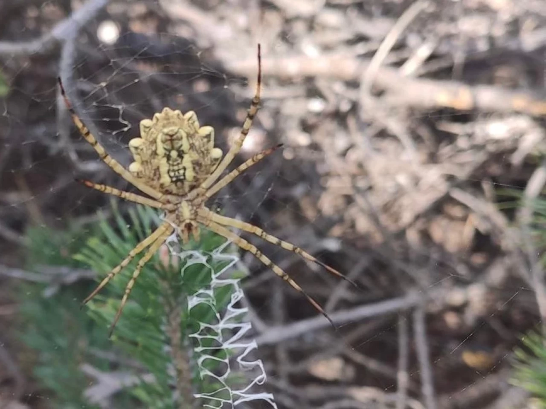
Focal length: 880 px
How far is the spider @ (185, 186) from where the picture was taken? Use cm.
The camera is 15.8 cm from the spider @ (185, 186).
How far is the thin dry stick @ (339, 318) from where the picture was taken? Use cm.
The camera is 22.0 cm from the thin dry stick @ (339, 318).
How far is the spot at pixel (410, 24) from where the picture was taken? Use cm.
The camera is 23.0 cm from the spot at pixel (410, 24).
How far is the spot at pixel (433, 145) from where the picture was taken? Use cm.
The camera is 23.8 cm from the spot at pixel (433, 145).
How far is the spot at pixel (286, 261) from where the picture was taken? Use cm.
The camera is 23.0 cm from the spot at pixel (286, 261).
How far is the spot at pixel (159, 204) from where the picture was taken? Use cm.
The camera is 16.0 cm from the spot at pixel (159, 204).
